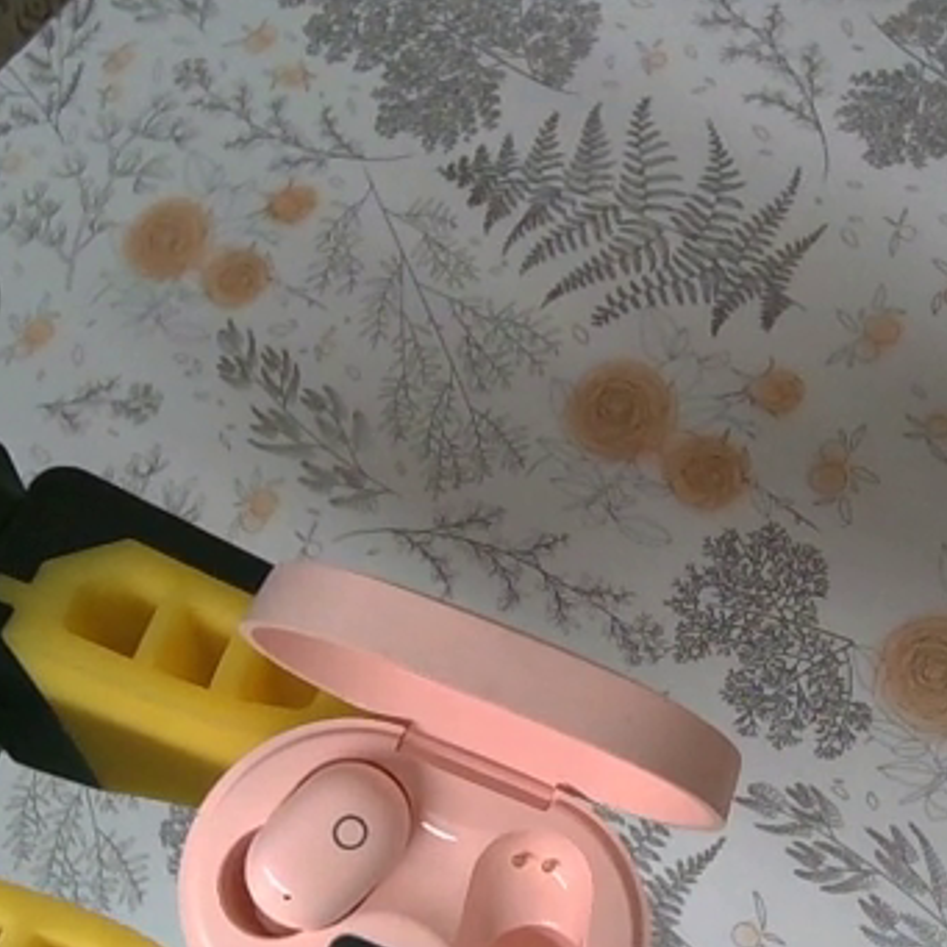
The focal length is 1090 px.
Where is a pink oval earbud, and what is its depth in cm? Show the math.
Pixel: (334, 837)
Edge pixels: (260, 912), (393, 779)
Size in pixels = sqrt((393 - 260)^2 + (912 - 779)^2) = 188 px
True size: about 2.2 cm
Depth = focal length * true size / size in pixels = 1090 * 2.2 / 188 = 12.8 cm
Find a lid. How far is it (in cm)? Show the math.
Pixel: (487, 690)
Edge pixels: (256, 599), (734, 786)
Size in pixels = sqrt((734 - 256)^2 + (786 - 599)^2) = 513 px
True size: about 5.4 cm
Depth = focal length * true size / size in pixels = 1090 * 5.4 / 513 = 11.5 cm
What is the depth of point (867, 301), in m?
0.396
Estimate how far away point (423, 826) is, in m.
0.136
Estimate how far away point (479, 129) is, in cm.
44.8
